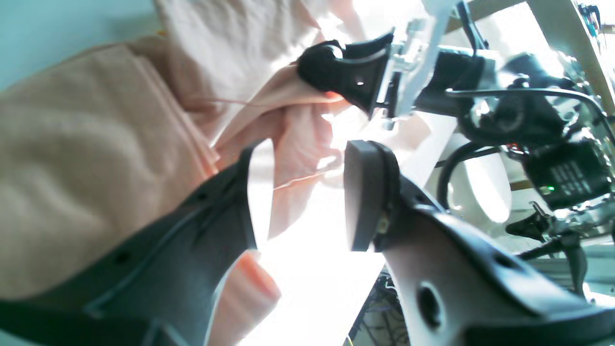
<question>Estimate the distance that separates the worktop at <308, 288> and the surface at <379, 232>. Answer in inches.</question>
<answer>I'd say 6.0 in.</answer>
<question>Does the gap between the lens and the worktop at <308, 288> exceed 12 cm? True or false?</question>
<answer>True</answer>
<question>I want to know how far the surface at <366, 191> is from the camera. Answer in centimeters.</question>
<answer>The depth is 8.5 cm.</answer>
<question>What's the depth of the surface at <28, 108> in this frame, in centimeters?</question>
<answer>I'd say 14.0 cm.</answer>
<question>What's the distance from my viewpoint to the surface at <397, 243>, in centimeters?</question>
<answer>That's 8.7 cm.</answer>
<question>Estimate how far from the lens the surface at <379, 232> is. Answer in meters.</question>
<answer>About 0.089 m.</answer>
